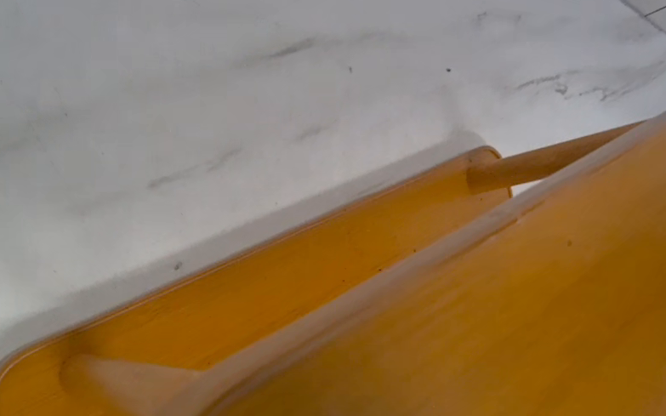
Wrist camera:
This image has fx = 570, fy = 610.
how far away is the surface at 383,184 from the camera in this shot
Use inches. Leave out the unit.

12.0

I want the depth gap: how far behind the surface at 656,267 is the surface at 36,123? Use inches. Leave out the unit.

1.6

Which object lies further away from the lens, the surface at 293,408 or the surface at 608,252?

surface at 608,252

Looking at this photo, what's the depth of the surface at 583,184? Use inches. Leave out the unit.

5.4

